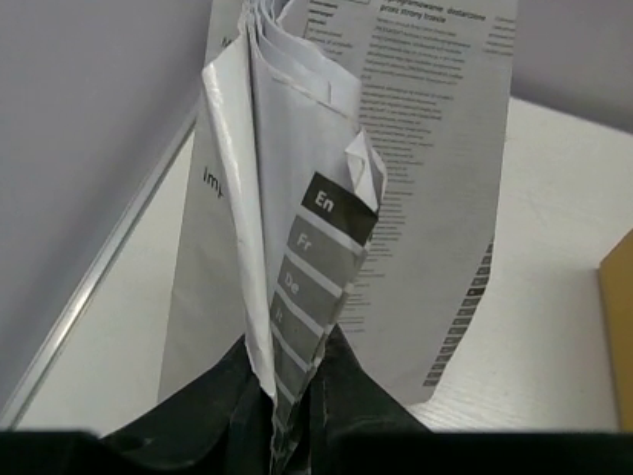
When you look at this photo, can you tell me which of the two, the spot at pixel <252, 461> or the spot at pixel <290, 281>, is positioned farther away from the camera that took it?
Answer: the spot at pixel <290, 281>
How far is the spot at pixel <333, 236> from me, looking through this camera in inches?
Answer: 4.2 inches
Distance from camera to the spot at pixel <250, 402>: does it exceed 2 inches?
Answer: yep
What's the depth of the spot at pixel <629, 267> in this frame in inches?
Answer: 18.0 inches
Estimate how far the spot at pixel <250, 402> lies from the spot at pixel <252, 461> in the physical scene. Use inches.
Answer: 0.5 inches
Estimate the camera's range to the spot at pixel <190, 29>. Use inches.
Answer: 24.1 inches
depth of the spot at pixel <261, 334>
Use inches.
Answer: 4.2 inches
